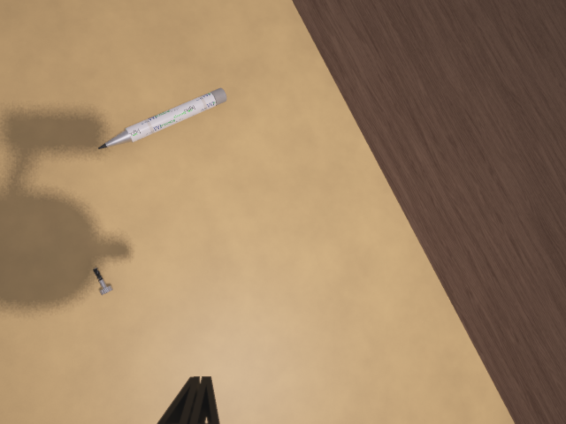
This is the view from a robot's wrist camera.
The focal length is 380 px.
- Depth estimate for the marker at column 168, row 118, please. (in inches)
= 15.7
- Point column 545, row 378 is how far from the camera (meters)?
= 1.519
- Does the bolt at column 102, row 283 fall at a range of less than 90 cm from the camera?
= yep
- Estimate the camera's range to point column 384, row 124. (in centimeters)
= 153.4
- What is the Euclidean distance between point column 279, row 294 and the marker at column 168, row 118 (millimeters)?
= 223
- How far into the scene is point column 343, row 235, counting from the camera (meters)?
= 0.450
